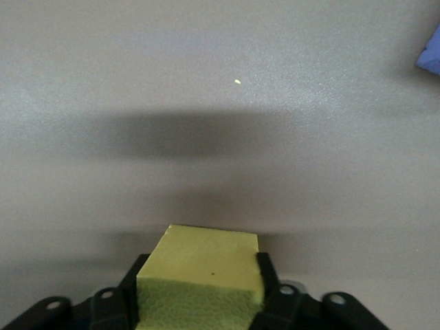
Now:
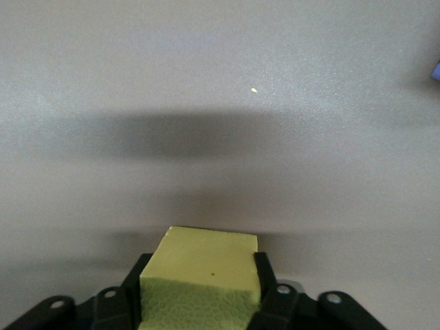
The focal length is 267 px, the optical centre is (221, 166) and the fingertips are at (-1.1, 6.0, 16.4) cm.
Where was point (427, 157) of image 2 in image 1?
[413, 147]
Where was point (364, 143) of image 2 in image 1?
[349, 133]
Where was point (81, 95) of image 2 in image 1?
[79, 95]
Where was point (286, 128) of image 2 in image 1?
[270, 120]
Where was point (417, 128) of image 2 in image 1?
[403, 118]
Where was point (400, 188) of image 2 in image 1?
[387, 178]
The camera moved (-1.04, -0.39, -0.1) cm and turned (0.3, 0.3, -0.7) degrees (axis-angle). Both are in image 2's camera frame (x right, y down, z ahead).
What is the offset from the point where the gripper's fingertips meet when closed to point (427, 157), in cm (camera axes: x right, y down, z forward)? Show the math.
Match in image 1: (413, 147)
Lens distortion: small
Corrected for the turn = (413, 147) rotated by (-0.3, -0.3, 0.7) degrees = (411, 151)
Disparity in x = 411 - 427 = -16 px
Pixels from centre = 411 - 221 = 190 px
Depth = (focal length * move right - pixels from centre * move ahead) / disparity = (267 * (-1.04) - 190 * (-0.1)) / (-16) = (-277.68 - (-19)) / (-16) = -258.68 / (-16) = 16.2 cm
Right of the camera ≈ 12.7 cm
Down from the camera ≈ -0.6 cm
Offset = (right, down, depth) - fingertips = (12.7, -0.6, 16.2) - (-1.1, 6.0, 16.4) = (13.8, -6.6, -0.2) cm
If I closed now, would that point be between the fingertips? no
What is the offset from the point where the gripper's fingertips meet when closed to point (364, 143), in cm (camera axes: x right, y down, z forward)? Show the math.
Match in image 1: (349, 133)
Lens distortion: small
Corrected for the turn = (349, 133) rotated by (-0.3, -0.3, 0.7) degrees = (348, 136)
Disparity in x = 348 - 364 = -16 px
Pixels from centre = 348 - 221 = 127 px
Depth = (focal length * move right - pixels from centre * move ahead) / disparity = (267 * (-1.04) - 127 * (-0.1)) / (-16) = (-277.68 - (-12.7)) / (-16) = -264.98 / (-16) = 16.6 cm
Right of the camera = (x - centre x) * depth / focal length = (364 - 221) * 16.6 / 267 = 8.9 cm
Down from the camera = (y - centre y) * depth / focal length = (143 - 166) * 16.6 / 267 = -1.4 cm
Offset = (right, down, depth) - fingertips = (8.9, -1.4, 16.6) - (-1.1, 6.0, 16.4) = (10.0, -7.4, 0.2) cm
If I closed now, would that point be between the fingertips? no
